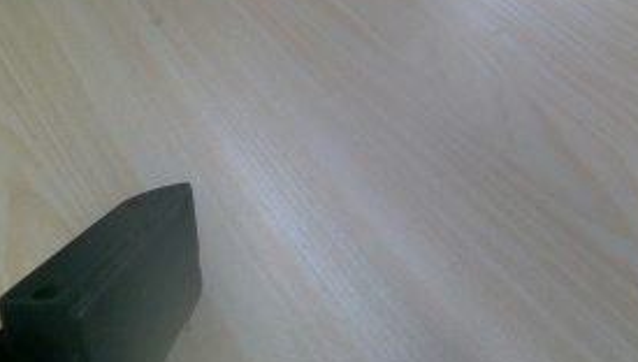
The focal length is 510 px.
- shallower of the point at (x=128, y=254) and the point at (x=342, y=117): The point at (x=128, y=254)
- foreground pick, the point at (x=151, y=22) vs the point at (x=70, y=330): The point at (x=70, y=330)
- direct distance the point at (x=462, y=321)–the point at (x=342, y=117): 9.4 centimetres
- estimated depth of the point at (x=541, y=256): 16.8 centimetres
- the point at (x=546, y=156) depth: 19.2 centimetres
